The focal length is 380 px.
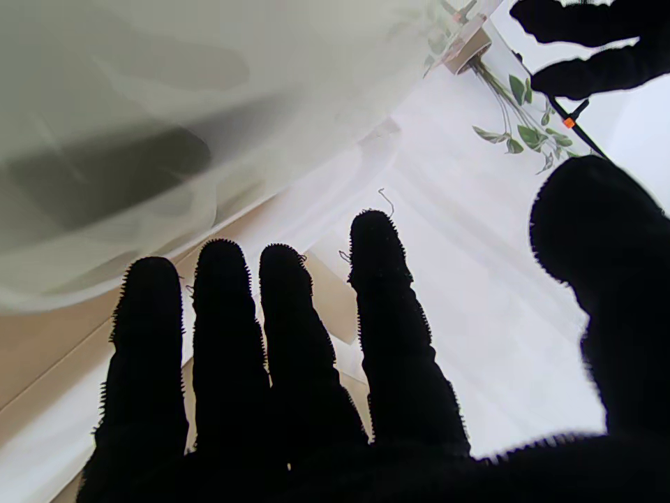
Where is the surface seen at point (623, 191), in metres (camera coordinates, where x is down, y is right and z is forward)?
(-0.010, 0.050, 0.070)

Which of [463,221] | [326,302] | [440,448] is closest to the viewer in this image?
[440,448]

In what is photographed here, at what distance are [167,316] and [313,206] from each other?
47.4 centimetres

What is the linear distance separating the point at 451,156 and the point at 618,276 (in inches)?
30.51

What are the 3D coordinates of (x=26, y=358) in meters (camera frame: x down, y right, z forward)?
(0.093, -0.270, 0.315)

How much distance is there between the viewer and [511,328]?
650 millimetres

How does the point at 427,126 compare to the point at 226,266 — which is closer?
the point at 226,266

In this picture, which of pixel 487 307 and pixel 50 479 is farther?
pixel 487 307

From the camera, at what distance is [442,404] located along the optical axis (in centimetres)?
9.5

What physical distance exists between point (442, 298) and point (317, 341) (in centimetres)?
54.2

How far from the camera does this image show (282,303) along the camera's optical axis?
110mm

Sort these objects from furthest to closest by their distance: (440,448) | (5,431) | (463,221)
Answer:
1. (463,221)
2. (5,431)
3. (440,448)

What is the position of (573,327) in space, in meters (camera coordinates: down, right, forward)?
(0.139, 0.431, 0.717)

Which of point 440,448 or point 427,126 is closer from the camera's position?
point 440,448

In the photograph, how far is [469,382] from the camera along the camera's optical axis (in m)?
0.570

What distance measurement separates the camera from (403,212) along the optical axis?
2.165 feet

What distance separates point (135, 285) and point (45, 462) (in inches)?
12.14

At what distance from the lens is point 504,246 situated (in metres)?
0.737

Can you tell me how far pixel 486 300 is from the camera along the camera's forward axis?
65.4 cm

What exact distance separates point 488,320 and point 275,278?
595 mm

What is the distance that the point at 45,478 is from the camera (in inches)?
11.34

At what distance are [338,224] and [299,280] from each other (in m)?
0.461

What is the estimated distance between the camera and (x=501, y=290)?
0.680 metres
